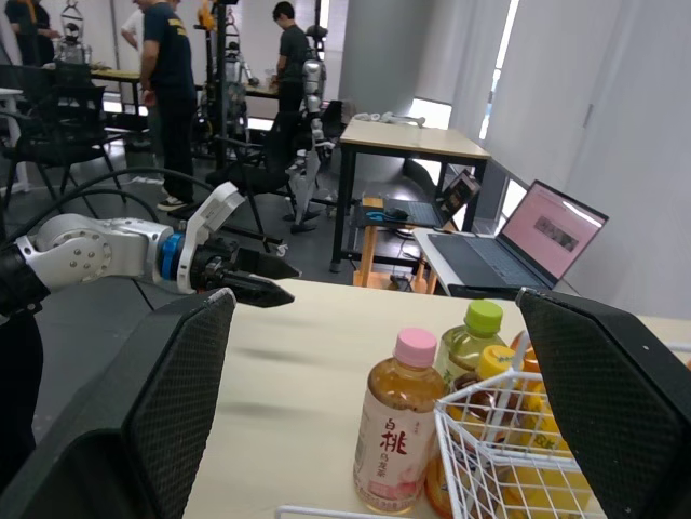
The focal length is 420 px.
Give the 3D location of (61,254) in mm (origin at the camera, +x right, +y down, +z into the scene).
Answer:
(-254, -9, 370)

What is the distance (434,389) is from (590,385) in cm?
26.0

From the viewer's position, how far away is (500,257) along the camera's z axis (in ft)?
3.715

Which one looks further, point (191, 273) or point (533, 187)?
point (533, 187)

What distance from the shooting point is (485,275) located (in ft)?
3.379

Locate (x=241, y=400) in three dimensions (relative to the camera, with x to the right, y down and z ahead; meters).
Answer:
(-0.113, 0.144, 0.449)

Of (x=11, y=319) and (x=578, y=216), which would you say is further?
(x=578, y=216)

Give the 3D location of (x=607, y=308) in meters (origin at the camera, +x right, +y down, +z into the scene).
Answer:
(0.050, 0.008, 0.080)

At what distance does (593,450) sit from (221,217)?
40.1 centimetres

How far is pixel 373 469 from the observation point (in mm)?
354

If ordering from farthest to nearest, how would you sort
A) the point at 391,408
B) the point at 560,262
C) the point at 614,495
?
the point at 560,262, the point at 391,408, the point at 614,495

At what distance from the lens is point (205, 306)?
8.4 centimetres

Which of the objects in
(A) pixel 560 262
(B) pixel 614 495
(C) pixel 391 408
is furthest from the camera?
(A) pixel 560 262

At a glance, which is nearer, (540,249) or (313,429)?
(313,429)

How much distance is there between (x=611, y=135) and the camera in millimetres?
1117

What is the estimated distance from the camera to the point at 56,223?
1.252ft

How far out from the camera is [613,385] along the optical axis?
0.070 metres

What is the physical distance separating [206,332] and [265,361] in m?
0.443

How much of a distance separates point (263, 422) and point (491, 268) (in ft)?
2.586

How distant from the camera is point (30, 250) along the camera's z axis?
0.365 m

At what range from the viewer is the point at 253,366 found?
49.7 cm

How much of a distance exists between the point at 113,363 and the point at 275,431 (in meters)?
0.392

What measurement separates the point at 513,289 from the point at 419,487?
71.3cm
